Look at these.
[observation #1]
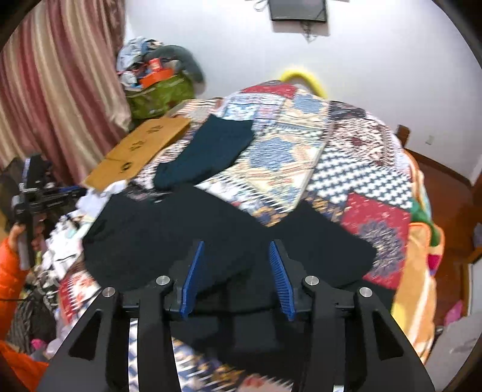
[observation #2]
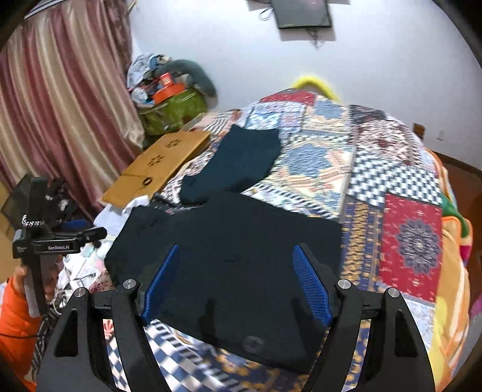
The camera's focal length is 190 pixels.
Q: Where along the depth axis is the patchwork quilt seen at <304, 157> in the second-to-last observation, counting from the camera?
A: roughly 391 millimeters
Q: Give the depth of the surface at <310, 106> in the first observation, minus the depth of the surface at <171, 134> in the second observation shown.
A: -356 millimeters
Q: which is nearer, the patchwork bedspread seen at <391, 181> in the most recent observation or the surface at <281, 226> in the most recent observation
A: the surface at <281, 226> in the most recent observation
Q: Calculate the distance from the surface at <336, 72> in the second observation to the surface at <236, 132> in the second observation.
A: roughly 1103 millimeters
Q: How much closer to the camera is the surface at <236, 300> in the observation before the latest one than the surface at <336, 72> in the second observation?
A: 797 millimeters
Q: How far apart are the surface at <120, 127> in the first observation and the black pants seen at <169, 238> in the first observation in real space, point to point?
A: roughly 1679 millimeters
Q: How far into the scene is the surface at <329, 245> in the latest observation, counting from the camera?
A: roughly 212 millimeters
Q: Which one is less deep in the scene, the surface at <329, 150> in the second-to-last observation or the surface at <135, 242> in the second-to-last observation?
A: the surface at <135, 242> in the second-to-last observation
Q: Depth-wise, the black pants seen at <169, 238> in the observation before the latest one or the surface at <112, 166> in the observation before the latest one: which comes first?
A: the black pants seen at <169, 238> in the observation before the latest one
